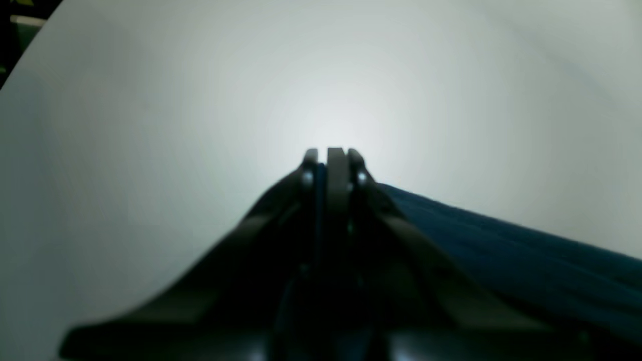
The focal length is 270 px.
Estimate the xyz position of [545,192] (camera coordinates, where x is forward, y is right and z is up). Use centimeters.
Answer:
(19.3, 15.7, -0.7)

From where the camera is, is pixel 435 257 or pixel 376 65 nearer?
pixel 435 257

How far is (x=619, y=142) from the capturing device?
0.684 ft

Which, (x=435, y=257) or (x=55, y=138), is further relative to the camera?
(x=55, y=138)

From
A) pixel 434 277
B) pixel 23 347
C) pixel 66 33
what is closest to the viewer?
pixel 434 277

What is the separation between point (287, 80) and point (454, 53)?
0.491ft

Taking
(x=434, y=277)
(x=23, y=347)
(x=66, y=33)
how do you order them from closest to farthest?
(x=434, y=277) → (x=23, y=347) → (x=66, y=33)

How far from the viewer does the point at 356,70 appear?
235 mm

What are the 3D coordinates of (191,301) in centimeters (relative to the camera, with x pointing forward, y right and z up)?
(5.1, -2.5, -2.2)

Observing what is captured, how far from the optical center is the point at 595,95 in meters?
0.23

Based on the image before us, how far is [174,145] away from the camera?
8.18 inches

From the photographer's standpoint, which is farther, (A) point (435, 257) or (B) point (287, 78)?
(B) point (287, 78)

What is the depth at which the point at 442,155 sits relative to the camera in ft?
0.67

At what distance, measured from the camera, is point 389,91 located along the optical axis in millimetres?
226

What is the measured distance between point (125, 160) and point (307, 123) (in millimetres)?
140

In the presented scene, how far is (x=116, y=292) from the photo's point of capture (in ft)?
0.56

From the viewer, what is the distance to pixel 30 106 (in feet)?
0.73

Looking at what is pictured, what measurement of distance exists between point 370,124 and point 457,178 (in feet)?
0.25

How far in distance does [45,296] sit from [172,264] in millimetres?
81

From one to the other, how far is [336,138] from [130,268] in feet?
0.54

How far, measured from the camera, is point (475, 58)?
9.43 inches

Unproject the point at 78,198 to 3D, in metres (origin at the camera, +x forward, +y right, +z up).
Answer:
(0.193, -0.177, -0.011)

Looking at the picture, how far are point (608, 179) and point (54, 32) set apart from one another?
489mm
